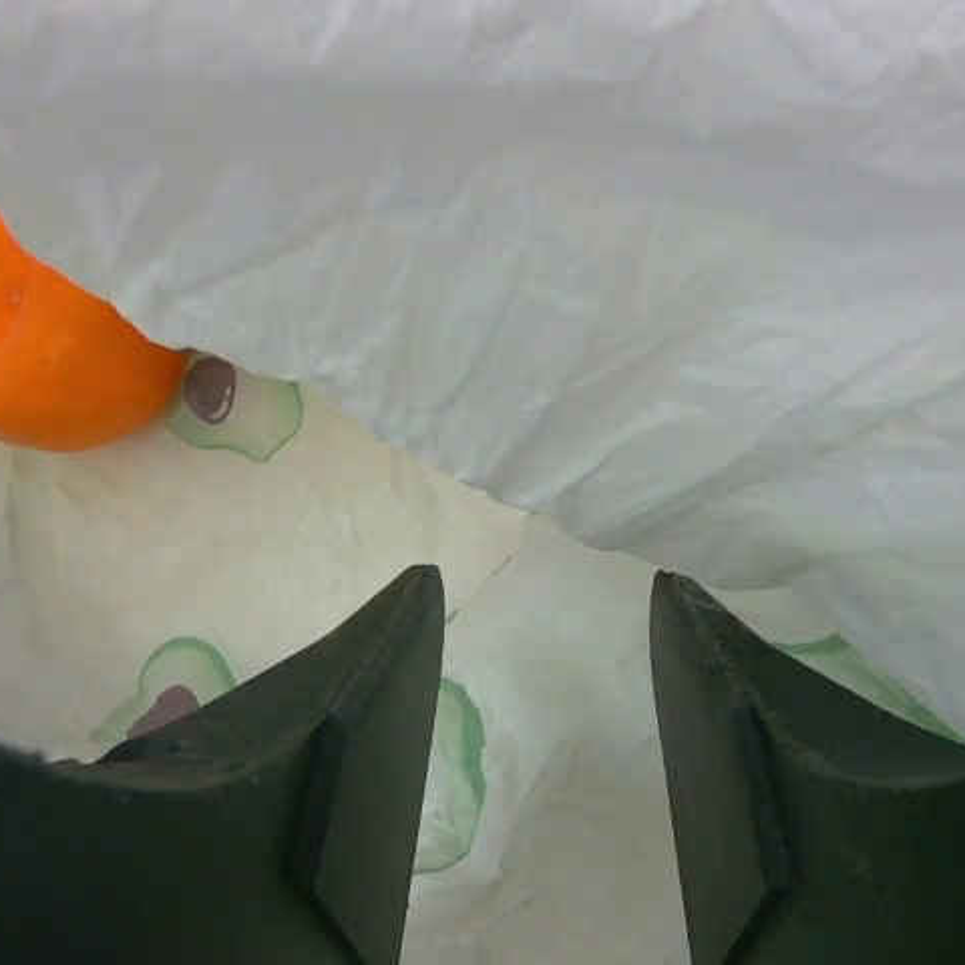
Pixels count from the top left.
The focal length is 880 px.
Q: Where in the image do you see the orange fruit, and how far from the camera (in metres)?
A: (25, 352), 0.244 metres
